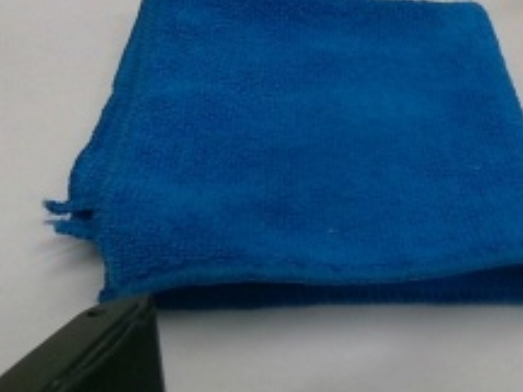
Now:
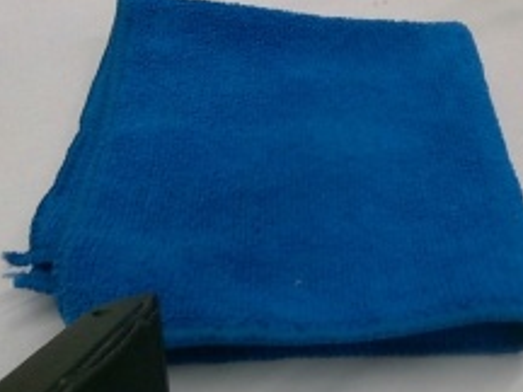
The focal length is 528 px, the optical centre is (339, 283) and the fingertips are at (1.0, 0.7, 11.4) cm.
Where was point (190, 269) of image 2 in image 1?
[228, 214]
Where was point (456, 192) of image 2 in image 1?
[478, 153]
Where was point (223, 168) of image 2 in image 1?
[254, 128]
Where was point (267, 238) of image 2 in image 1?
[299, 190]
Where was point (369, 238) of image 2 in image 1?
[397, 192]
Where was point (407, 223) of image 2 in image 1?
[433, 180]
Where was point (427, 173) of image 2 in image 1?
[449, 136]
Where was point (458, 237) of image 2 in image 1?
[483, 193]
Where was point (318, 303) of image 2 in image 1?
[351, 249]
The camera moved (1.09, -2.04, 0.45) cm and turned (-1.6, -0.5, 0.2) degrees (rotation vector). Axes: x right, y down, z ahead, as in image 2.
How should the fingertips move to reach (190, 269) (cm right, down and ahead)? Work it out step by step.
Match in image 1: (228, 214)
Lens distortion: small
With the camera's turn undone = (228, 214) rotated by (1.6, 0.5, -0.2) degrees = (232, 199)
Disparity in y = 199 - 269 = -70 px
Pixels from centre = 199 - 283 = -84 px
Depth = (focal length * move down - pixels from centre * move ahead) / disparity = (528 * (-2.04) - (-84) * 0.45) / (-70) = (-1077.12 - (-37.8)) / (-70) = -1039.32 / (-70) = 14.8 cm
Right of the camera = (x - centre x) * depth / focal length = (190 - 339) * 14.8 / 528 = -4.2 cm
Down from the camera = (y - centre y) * depth / focal length = (269 - 283) * 14.8 / 528 = -0.4 cm
From the fingertips = (right, down, depth) - fingertips = (-4.2, -0.4, 14.8) - (1.0, 0.7, 11.4) = (-5.2, -1.1, 3.4) cm
Would the fingertips close on that exact spot? no
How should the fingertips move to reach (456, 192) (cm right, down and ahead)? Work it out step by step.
Match in image 1: (478, 153)
Lens distortion: small
With the camera's turn undone = (478, 153) rotated by (1.6, 0.5, -0.2) degrees = (483, 136)
Disparity in y = 136 - 192 = -56 px
Pixels from centre = 136 - 283 = -147 px
Depth = (focal length * move down - pixels from centre * move ahead) / disparity = (528 * (-2.04) - (-147) * 0.45) / (-56) = (-1077.12 - (-66.15)) / (-56) = -1010.97 / (-56) = 18.1 cm
Right of the camera = (x - centre x) * depth / focal length = (456 - 339) * 18.1 / 528 = 4.0 cm
Down from the camera = (y - centre y) * depth / focal length = (192 - 283) * 18.1 / 528 = -3.1 cm
From the fingertips = (right, down, depth) - fingertips = (4.0, -3.1, 18.1) - (1.0, 0.7, 11.4) = (3.0, -3.8, 6.7) cm
Would the fingertips close on that exact spot? no
